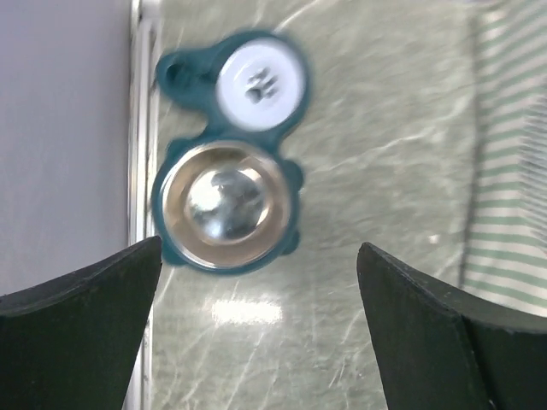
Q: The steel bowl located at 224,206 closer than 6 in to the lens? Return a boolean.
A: False
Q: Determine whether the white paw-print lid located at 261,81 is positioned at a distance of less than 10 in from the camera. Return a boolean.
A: False
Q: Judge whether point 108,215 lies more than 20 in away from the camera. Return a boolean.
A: False
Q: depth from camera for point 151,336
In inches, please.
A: 15.5 in or so.
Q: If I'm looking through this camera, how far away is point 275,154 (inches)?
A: Estimated at 13.8 in.
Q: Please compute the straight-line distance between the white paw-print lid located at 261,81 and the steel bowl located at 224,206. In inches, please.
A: Looks like 5.5 in.
